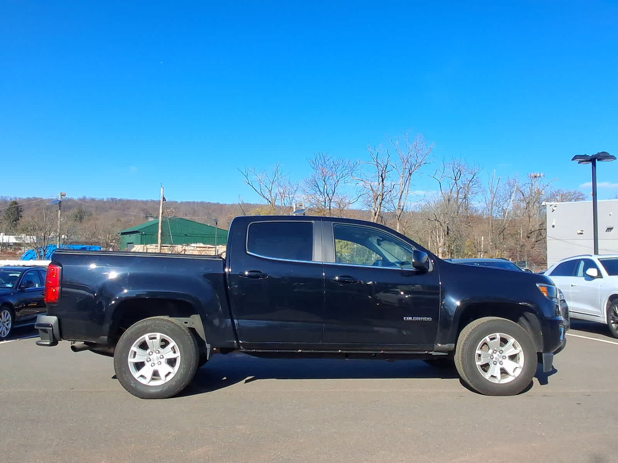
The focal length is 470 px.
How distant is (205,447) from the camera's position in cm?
386

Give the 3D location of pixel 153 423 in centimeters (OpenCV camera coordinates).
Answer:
(-145, 179, 439)

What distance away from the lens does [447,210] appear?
37.4 metres

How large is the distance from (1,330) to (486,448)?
8674 millimetres

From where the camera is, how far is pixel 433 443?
4.01 m

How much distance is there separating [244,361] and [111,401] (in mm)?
2344

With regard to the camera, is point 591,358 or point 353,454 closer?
point 353,454

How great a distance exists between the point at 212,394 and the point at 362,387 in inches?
70.0

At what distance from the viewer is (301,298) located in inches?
203

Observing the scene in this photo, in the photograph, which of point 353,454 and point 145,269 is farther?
point 145,269

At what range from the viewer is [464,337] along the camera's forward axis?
17.5 feet

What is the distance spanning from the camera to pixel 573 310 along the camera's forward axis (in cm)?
1064

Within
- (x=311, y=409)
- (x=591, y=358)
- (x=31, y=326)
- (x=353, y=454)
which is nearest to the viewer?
(x=353, y=454)

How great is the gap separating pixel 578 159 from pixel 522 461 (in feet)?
51.3

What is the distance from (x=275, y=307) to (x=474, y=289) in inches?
88.8

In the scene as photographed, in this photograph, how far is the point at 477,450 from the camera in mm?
3859

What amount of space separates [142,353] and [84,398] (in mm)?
822

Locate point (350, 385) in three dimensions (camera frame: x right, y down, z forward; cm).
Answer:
(51, 189, 577)

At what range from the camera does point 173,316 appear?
213 inches

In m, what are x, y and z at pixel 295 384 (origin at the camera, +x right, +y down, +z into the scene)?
(-0.17, 1.89, 5.81)

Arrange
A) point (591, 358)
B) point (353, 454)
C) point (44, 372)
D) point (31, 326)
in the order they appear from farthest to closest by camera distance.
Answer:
point (31, 326)
point (591, 358)
point (44, 372)
point (353, 454)

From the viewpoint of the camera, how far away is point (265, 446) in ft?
12.8

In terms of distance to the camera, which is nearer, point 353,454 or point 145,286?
point 353,454
